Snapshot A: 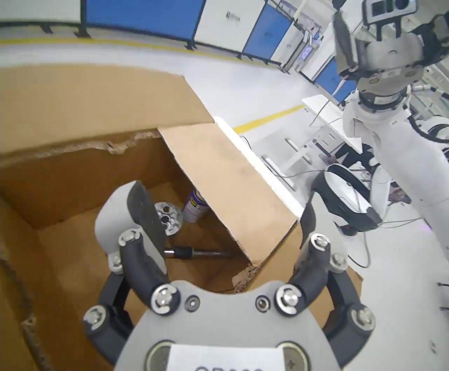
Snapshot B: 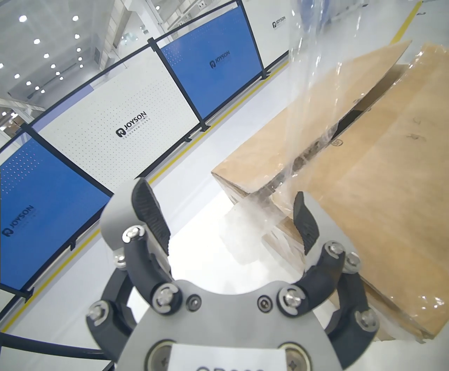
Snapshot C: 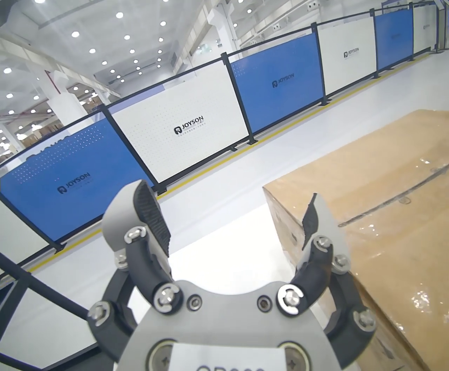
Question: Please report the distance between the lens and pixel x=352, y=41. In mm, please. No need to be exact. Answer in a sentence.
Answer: The scene depth at pixel x=352, y=41 is 2306 mm.

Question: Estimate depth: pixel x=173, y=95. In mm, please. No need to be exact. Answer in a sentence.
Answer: From the lens, pixel x=173, y=95 is about 1850 mm away.

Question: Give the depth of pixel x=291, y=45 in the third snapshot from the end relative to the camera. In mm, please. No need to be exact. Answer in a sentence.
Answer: The camera sees pixel x=291, y=45 in the third snapshot from the end at a depth of 4051 mm.

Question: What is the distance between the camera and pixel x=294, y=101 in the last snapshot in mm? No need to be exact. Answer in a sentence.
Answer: The camera's distance to pixel x=294, y=101 in the last snapshot comes out to 2408 mm.

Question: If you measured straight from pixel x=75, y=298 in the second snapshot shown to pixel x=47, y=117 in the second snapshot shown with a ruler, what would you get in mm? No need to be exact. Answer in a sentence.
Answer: In the real scene, pixel x=75, y=298 in the second snapshot shown and pixel x=47, y=117 in the second snapshot shown are separated by 1587 mm, point to point.

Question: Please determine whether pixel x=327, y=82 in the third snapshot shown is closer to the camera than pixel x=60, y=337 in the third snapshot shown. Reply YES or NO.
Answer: NO.

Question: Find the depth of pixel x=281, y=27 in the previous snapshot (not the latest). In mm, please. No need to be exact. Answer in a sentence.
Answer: The distance between the lens and pixel x=281, y=27 in the previous snapshot (not the latest) is 2530 mm.

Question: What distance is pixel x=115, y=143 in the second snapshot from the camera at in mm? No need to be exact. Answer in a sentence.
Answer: Pixel x=115, y=143 in the second snapshot sits 1765 mm from the camera.

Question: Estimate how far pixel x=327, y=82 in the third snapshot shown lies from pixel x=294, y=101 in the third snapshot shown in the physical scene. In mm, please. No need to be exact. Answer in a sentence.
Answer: The actual distance between pixel x=294, y=101 in the third snapshot shown and pixel x=327, y=82 in the third snapshot shown is close to 645 mm.

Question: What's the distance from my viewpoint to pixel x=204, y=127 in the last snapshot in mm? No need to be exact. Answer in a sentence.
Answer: Relative to the camera, pixel x=204, y=127 in the last snapshot sits at a depth of 2095 mm.

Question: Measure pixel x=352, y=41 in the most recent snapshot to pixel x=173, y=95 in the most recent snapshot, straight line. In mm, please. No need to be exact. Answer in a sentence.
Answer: The real-world distance between pixel x=352, y=41 in the most recent snapshot and pixel x=173, y=95 in the most recent snapshot is approximately 2788 mm.

